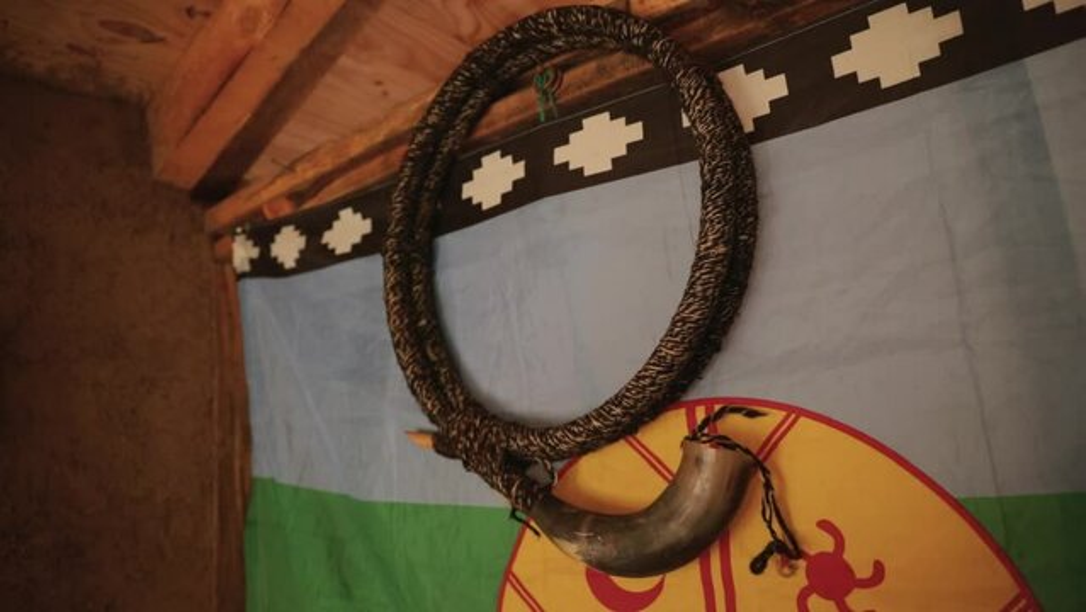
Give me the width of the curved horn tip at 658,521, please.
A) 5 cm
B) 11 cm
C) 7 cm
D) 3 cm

C)

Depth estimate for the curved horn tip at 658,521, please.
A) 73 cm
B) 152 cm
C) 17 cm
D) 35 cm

A)

